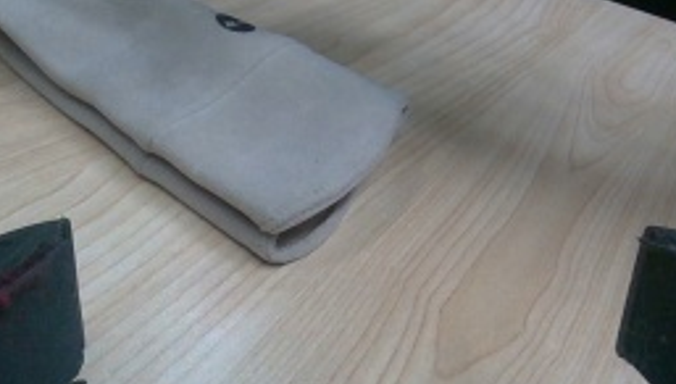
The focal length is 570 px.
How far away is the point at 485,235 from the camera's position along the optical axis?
0.644ft

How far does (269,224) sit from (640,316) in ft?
0.33

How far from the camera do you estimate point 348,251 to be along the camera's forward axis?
0.18 metres

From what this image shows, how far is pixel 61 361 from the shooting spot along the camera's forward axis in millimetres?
77

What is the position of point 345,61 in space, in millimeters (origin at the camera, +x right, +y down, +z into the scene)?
(3, -63, 283)

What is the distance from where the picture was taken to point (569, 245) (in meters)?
0.20

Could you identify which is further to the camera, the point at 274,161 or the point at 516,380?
the point at 274,161

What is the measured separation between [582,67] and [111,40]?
0.25 m

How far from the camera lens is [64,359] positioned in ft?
0.26

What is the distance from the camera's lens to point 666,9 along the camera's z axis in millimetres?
421

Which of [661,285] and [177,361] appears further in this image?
[177,361]

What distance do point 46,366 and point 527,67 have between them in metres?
0.29

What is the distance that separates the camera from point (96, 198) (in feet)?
0.58

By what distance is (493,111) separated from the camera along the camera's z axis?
0.27 m

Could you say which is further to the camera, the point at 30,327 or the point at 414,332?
the point at 414,332

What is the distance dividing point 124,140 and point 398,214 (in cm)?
9.8

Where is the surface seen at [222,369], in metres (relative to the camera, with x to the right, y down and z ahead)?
(-0.029, 0.044, 0.137)

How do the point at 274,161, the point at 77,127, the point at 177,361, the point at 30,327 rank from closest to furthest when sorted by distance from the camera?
the point at 30,327 → the point at 177,361 → the point at 274,161 → the point at 77,127

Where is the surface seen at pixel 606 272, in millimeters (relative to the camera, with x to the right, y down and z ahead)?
(88, 27, 193)

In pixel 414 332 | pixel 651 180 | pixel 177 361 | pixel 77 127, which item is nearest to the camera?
pixel 177 361

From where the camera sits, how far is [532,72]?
30.9cm

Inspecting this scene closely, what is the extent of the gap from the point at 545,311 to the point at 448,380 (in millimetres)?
44

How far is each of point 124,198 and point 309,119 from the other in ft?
0.21
